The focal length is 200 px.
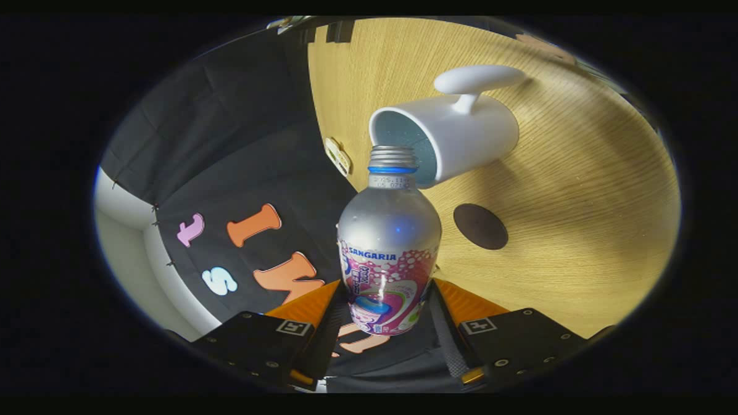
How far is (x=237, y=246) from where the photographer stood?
61.3 cm

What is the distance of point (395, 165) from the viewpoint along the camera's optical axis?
9.9 centimetres

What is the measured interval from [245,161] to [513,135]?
2.554 ft

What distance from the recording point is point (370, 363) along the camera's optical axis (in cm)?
62.5

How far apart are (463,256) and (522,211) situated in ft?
0.564

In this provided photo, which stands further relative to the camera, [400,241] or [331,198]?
[331,198]

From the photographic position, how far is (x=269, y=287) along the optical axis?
623mm

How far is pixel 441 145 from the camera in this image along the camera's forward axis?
0.092 meters

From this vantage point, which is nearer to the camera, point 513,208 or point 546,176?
point 546,176

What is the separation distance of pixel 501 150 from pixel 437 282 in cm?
11.4

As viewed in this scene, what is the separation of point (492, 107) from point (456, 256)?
286mm

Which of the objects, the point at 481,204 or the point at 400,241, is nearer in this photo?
the point at 400,241

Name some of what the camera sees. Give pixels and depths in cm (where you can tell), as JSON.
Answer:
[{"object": "black booth cloth", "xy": [228, 168], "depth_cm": 61.1}, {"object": "white cup", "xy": [456, 137], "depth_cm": 9.4}, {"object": "small pale tag", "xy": [338, 156]}, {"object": "silver bottle", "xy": [389, 248], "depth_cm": 9.4}, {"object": "light wooden table", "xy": [573, 229]}, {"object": "dark round coaster", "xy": [480, 226], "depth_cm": 21.4}]

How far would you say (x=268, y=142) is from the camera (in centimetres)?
65.4

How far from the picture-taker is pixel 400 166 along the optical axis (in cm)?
9.9

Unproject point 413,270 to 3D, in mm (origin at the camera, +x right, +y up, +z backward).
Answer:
(23, -38, -100)

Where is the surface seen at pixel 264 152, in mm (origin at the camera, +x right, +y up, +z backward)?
(-385, 235, -648)

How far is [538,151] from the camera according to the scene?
0.338 ft
